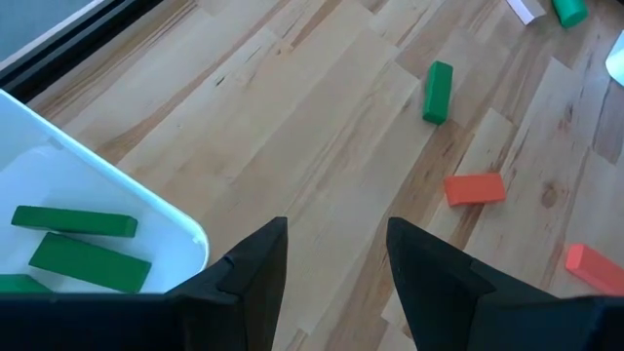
in the picture, is the red block @ (590, 266) down or up relative to the green cube @ (441, 71)?
a) up b) down
b)
Does pushing the gripper 140 millimetres ahead make its fingertips overshoot the green cube @ (441, 71)?
a) No b) Yes
a)
do the fingertips overshoot the green block @ (65, 256) when the gripper goes 60 millimetres forward?
a) No b) Yes
a)
